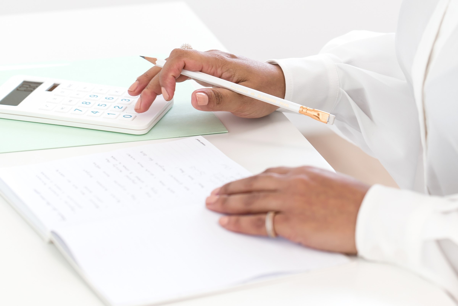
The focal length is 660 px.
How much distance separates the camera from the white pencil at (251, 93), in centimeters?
57.9 cm
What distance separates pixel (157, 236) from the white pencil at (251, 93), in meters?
0.181 m
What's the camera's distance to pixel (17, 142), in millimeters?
570 mm
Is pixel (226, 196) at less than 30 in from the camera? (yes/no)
yes
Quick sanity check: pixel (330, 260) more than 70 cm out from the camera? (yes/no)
no
